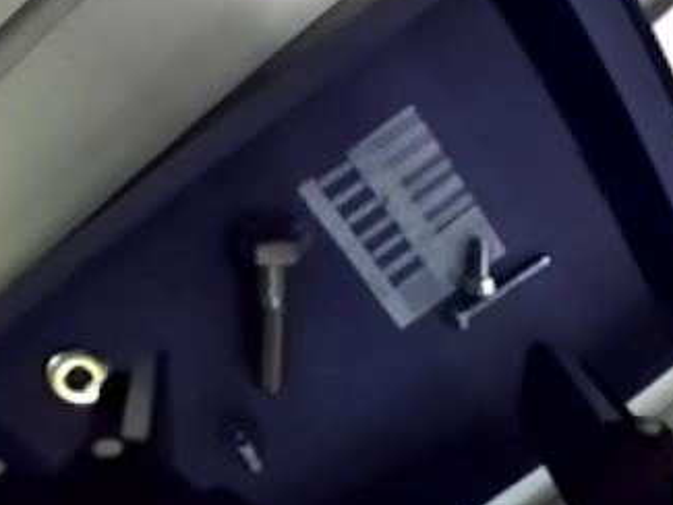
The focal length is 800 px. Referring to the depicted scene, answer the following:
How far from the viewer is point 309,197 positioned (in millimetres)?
197

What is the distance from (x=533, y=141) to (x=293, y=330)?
0.08 metres

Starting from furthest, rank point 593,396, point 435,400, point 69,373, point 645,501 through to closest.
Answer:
point 435,400, point 69,373, point 593,396, point 645,501

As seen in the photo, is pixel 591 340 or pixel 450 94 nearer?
pixel 450 94

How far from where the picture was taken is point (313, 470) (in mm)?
229

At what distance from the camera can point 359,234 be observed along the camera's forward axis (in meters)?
0.20

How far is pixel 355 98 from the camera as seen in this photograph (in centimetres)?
19.0

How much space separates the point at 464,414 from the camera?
23.2 cm

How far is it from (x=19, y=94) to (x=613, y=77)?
0.14 meters

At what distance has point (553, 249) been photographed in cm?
21.7

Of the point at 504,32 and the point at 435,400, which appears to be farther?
the point at 435,400

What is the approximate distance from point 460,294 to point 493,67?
6.2 centimetres

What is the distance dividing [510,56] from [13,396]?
15.9 cm

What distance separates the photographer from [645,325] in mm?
227

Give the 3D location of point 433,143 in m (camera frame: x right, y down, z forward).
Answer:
(0.025, -0.027, 0.198)

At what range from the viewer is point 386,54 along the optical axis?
18.7 centimetres

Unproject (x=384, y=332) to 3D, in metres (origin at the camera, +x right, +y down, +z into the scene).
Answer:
(0.013, 0.022, 0.216)

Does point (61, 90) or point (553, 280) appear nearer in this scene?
point (61, 90)

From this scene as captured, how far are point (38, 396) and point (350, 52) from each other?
0.405 ft

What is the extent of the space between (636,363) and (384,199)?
9.3 cm

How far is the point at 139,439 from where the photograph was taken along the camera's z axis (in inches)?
5.04

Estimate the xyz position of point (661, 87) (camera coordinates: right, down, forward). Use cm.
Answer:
(8.1, -4.0, 18.1)

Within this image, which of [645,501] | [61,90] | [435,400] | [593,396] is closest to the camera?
[645,501]
